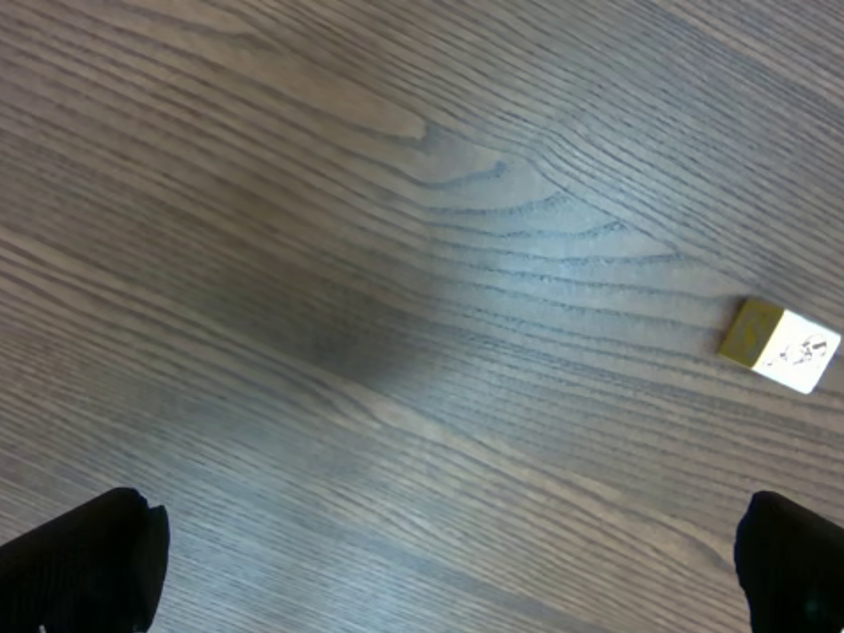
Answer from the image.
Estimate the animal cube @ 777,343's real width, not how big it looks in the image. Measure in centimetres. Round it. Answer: Best guess: 3 centimetres.
